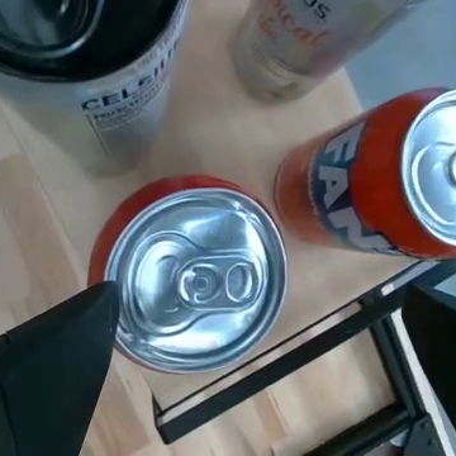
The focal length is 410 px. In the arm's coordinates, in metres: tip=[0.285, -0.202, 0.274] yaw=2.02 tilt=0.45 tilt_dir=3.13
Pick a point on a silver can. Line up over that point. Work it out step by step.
Silver can: pixel (302, 36)
Going straight down, the gripper lands at: (255, 291)
Offset right in the picture ≈ 0.030 m
Offset up in the picture ≈ 0.101 m
Picture right, in the arm's axes = (cos(yaw), sin(yaw)) = (cos(2.02), sin(2.02)) = (-0.434, 0.901)
Picture up, in the arm's axes = (-sin(yaw), cos(yaw)) = (-0.901, -0.434)
Move = offset right × picture right + offset up × picture up = 0.030 × (-0.434, 0.901) + 0.101 × (-0.901, -0.434) = (-0.104, -0.017) m
Target = tip + move = (0.285, -0.202) + (-0.104, -0.017) = (0.181, -0.219) m
Length of the move = √((-0.104)² + (-0.017)²) = 0.105 m
Lined up before moving (within 0.02 m)? 0.105 ≥ 0.02, so no
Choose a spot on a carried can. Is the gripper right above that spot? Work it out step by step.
Carried can: pixel (411, 183)
Going straight down, the gripper lands at: (255, 291)
Offset right in the picture ≈ 0.054 m
Offset up in the picture ≈ 0.035 m
Picture right, in the arm's axes = (cos(yaw), sin(yaw)) = (cos(2.02), sin(2.02)) = (-0.434, 0.901)
Picture up, in the arm's axes = (-sin(yaw), cos(yaw)) = (-0.901, -0.434)
Move = offset right × picture right + offset up × picture up = 0.054 × (-0.434, 0.901) + 0.035 × (-0.901, -0.434) = (-0.055, 0.033) m
Target = tip + move = (0.285, -0.202) + (-0.055, 0.033) = (0.230, -0.169) m
Length of the move = √((-0.055)² + 0.033²) = 0.064 m
Lined up (within 0.02 m)? 0.064 ≥ 0.02, so no
